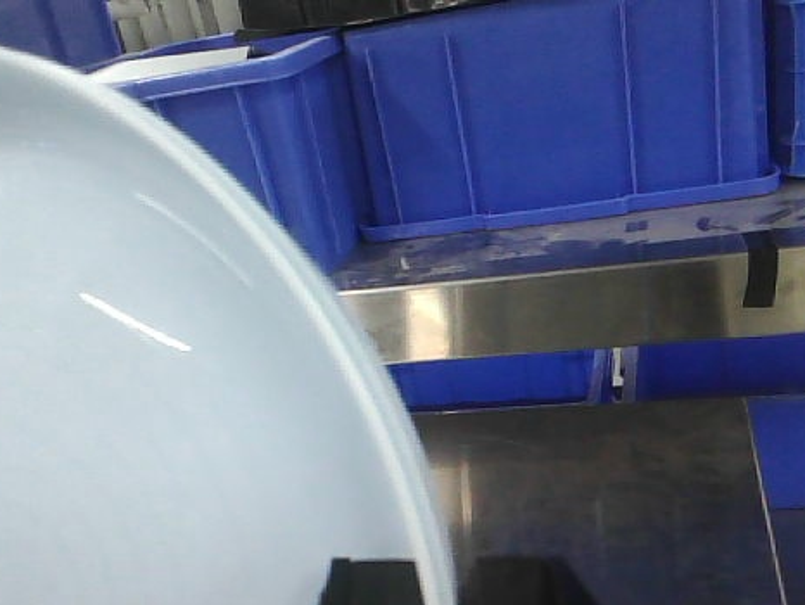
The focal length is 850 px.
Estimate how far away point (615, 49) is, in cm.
66.9
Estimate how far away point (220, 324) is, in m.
0.14
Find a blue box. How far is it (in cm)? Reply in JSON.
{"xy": [273, 116], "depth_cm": 64.0}
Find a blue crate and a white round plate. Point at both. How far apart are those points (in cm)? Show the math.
Blue crate: pixel (510, 113), depth ~ 70.7 cm
White round plate: pixel (151, 424), depth ~ 14.3 cm
Difference across the image ~ 25.4 cm
Depth difference = 70.7 - 14.3 = 56.4 cm
Total distance = sqrt(difference across the image**2 + depth difference**2) = sqrt(25.4**2 + 56.4**2) = 61.9 cm
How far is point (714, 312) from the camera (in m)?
0.56
